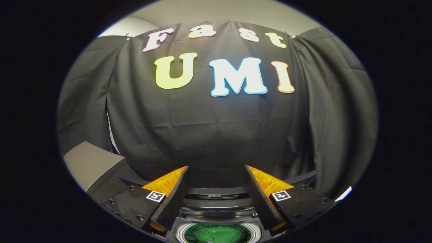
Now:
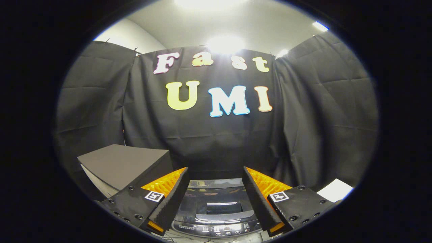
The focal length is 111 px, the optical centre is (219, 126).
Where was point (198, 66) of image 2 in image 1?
[196, 38]
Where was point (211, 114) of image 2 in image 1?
[213, 93]
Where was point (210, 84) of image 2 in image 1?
[211, 55]
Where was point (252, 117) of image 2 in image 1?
[270, 99]
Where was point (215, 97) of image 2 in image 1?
[218, 71]
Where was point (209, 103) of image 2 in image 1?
[210, 78]
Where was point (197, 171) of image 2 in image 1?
[196, 169]
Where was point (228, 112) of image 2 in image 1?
[237, 91]
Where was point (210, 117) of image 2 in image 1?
[211, 97]
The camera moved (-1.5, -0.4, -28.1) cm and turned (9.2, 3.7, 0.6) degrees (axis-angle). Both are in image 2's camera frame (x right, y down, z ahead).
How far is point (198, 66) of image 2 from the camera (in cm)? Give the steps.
Match in image 1: (196, 38)
Lens distortion: too large to triangulate
Depth ≈ 99.4 cm
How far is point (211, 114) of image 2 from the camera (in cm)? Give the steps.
Match in image 1: (213, 93)
Lens distortion: too large to triangulate
Depth ≈ 98.7 cm
